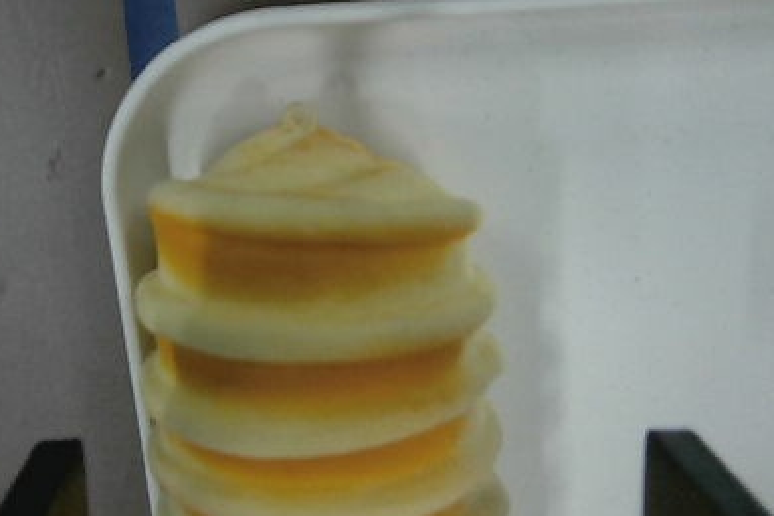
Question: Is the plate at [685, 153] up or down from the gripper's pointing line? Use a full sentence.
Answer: In the end effector's frame, the vertical direction toward the plate at [685, 153] is up.

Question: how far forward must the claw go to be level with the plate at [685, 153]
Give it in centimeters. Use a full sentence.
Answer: The along-axis distance from the fingertips to the plate at [685, 153] works out to 2.3 centimeters.

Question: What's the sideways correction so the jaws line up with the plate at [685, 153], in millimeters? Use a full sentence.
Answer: Measured sideways from the fingers, the position of the plate at [685, 153] is 64 millimeters right.

